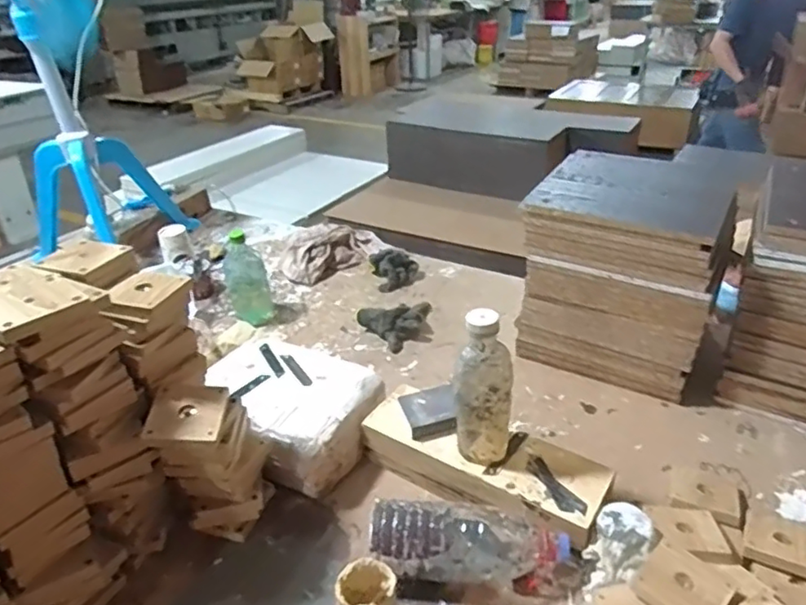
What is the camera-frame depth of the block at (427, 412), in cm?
86.4
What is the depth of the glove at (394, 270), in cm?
136.0
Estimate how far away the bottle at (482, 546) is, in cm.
71.9
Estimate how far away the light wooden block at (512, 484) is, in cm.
83.9
